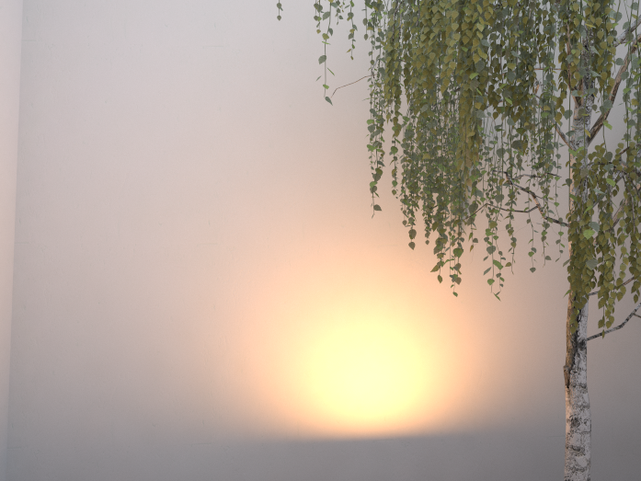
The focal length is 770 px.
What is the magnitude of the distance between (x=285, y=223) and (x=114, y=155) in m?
0.79

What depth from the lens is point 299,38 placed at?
3.59 metres

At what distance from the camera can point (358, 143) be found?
3543mm

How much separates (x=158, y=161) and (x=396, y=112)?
147cm

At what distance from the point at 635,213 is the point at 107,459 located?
2.56m

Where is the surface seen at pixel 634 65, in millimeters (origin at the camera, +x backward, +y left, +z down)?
(-2101, -882, -506)

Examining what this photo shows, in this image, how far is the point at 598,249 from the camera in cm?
204

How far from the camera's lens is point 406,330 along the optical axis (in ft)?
11.4

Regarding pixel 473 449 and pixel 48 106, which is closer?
pixel 473 449

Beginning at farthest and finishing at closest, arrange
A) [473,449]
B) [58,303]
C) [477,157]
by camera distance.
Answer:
[58,303] → [473,449] → [477,157]

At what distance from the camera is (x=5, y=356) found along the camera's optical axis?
3.64 metres

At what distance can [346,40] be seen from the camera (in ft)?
11.7

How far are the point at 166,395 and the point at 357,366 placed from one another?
2.71ft

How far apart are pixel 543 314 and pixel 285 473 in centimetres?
134

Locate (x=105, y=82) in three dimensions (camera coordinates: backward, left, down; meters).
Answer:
(-3.68, 0.92, -0.69)

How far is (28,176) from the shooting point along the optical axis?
3694 millimetres

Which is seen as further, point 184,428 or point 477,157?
point 184,428

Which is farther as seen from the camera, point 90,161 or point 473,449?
point 90,161

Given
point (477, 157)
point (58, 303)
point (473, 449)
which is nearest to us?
point (477, 157)

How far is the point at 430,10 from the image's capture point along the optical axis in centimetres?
209

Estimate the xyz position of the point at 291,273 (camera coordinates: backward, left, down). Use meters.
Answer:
(-3.55, 0.11, 0.15)

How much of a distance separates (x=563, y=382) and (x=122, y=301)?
1.99 metres

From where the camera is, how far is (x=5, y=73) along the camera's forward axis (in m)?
3.60
